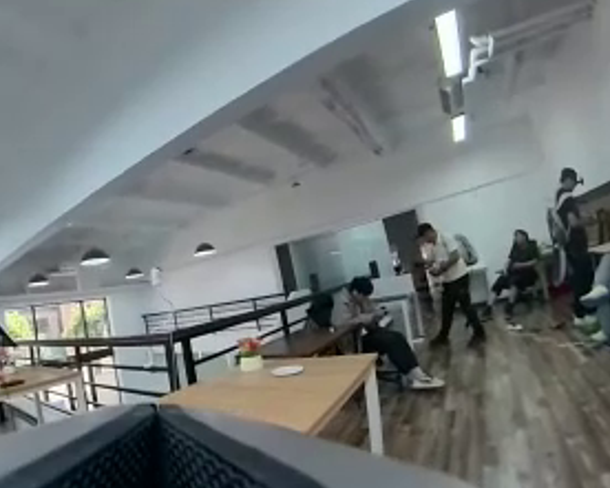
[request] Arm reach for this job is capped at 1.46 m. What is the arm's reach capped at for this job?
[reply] 1.46 m
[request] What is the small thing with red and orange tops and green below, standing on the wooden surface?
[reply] It looks like a little pot of red and orange flowers.
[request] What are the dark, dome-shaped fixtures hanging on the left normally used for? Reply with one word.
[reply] Lighting
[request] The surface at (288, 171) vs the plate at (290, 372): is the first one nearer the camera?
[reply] no
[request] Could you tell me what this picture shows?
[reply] It shows a tilted view of a bright indoor space with a wood-look floor, tables, black railings and several people sitting or standing.
